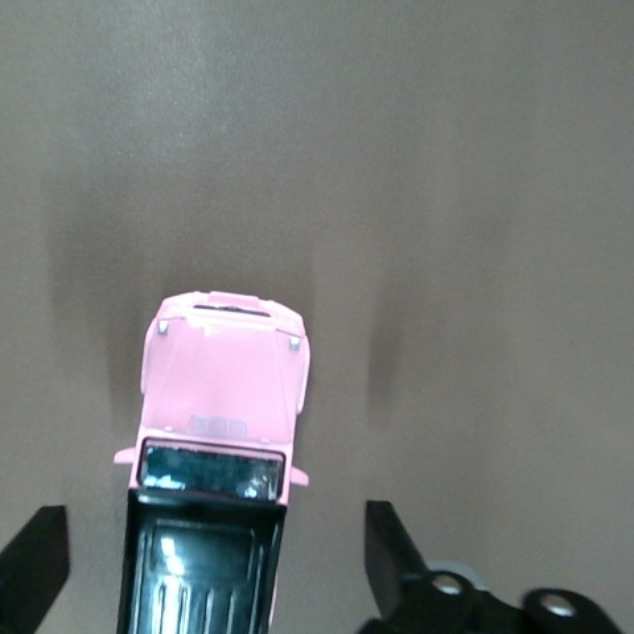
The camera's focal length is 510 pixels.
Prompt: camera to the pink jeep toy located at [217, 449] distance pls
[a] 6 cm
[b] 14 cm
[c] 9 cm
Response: b

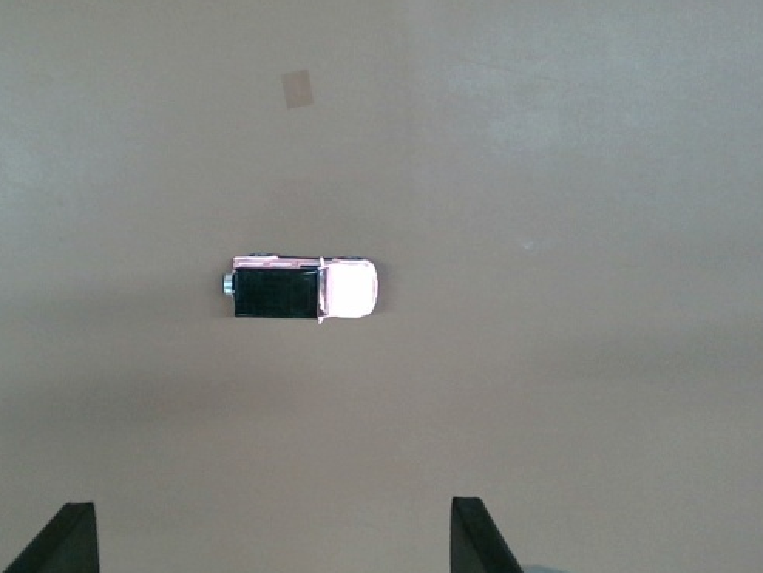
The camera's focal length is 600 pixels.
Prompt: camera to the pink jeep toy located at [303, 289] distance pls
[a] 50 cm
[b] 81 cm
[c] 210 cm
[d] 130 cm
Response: a

